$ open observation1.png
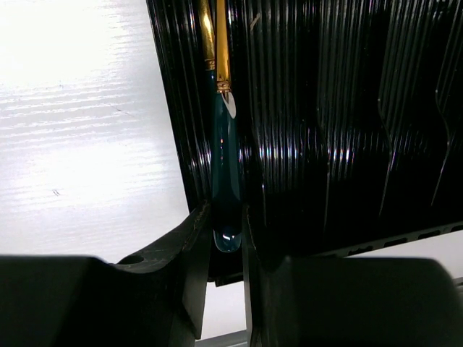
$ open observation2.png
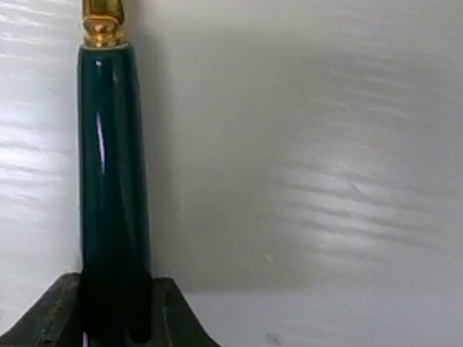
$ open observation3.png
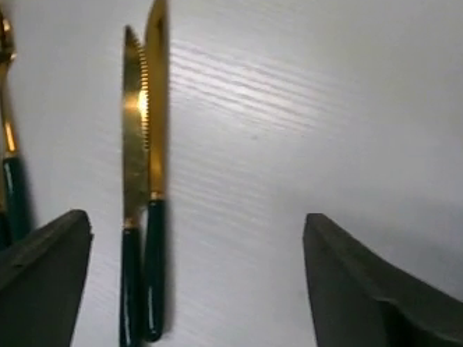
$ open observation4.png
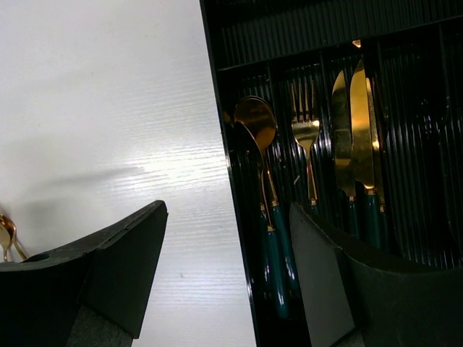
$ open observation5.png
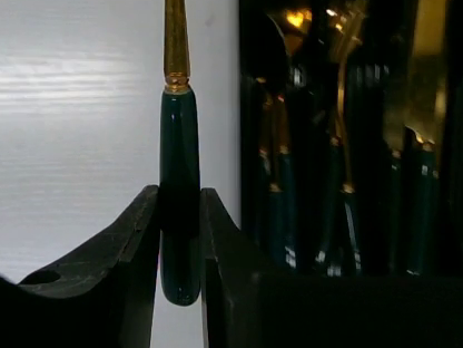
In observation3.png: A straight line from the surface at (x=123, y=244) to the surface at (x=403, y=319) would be 25.0 cm long.
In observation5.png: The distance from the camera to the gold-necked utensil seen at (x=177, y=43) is 12.5 cm.
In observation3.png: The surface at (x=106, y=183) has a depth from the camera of 31.8 cm.
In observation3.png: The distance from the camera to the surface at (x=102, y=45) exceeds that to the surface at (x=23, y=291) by 21.2 cm.
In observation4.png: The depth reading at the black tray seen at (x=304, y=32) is 25.2 cm.
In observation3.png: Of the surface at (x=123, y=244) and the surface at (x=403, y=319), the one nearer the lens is the surface at (x=403, y=319).
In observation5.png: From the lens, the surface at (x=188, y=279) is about 14.2 cm away.
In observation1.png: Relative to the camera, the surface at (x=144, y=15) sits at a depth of 14.6 cm.
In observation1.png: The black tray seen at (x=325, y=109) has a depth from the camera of 18.3 cm.
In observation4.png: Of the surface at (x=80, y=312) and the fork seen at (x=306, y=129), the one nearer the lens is the surface at (x=80, y=312).
